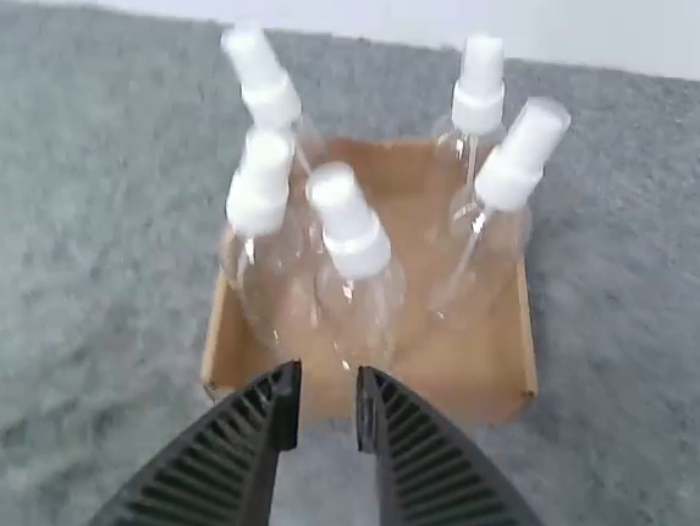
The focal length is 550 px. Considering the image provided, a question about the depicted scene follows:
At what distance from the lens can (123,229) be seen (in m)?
0.41

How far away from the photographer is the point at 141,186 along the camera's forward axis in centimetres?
43.2

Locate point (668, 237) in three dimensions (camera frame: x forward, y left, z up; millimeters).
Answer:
(376, -219, 17)

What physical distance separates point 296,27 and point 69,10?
0.745 feet

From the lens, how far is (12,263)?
400 millimetres

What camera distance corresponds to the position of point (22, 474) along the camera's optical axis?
1.056 ft

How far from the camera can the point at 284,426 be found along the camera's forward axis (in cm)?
11.7

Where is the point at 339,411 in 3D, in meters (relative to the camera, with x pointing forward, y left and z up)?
(0.328, 0.007, -0.089)

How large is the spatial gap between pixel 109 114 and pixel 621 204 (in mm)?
418

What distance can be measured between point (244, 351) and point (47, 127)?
11.40 inches

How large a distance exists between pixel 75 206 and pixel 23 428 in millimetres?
169

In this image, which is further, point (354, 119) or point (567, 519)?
point (354, 119)

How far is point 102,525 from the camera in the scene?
0.08m

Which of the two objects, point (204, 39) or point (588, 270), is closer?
point (588, 270)

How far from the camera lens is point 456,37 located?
1.591ft

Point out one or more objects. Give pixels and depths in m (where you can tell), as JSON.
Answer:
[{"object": "tilted bottle", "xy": [486, 241]}, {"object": "box", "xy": [499, 401], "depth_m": 0.323}]

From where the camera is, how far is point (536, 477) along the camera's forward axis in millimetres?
315

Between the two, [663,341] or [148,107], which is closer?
[663,341]
